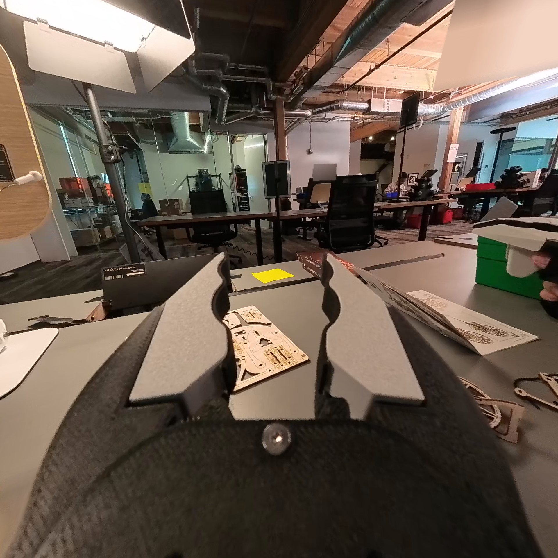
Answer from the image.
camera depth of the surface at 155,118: 194.4 inches
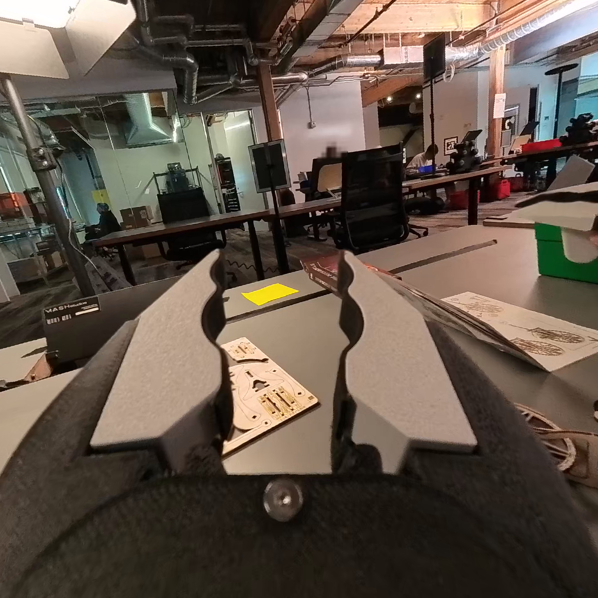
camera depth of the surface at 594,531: 6.1 inches
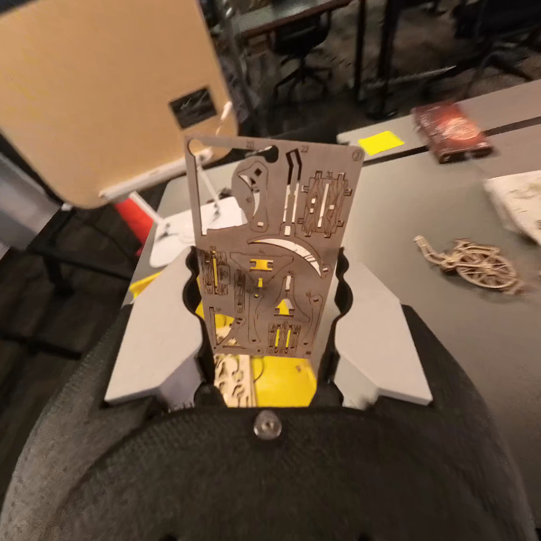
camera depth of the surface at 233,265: 5.8 inches
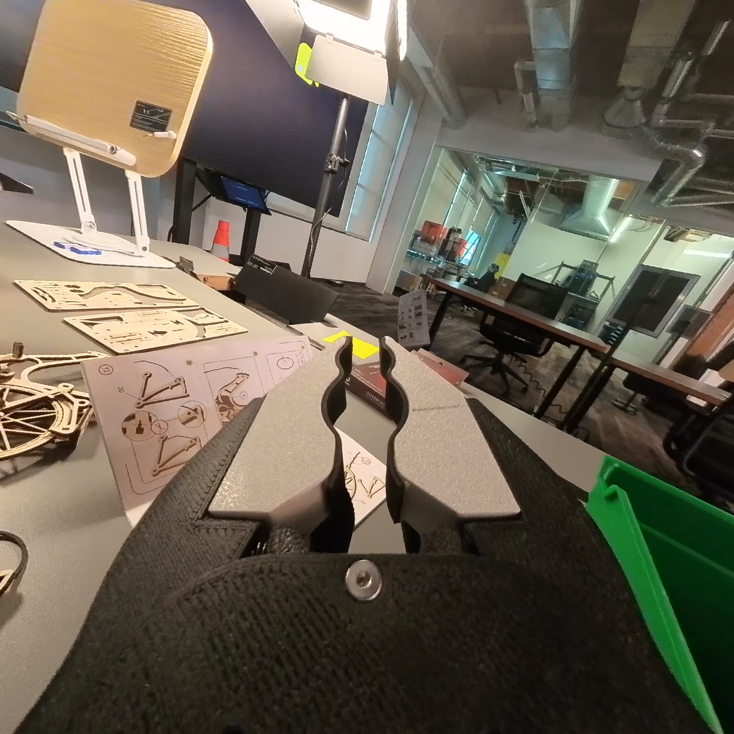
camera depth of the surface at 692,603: 6.4 inches
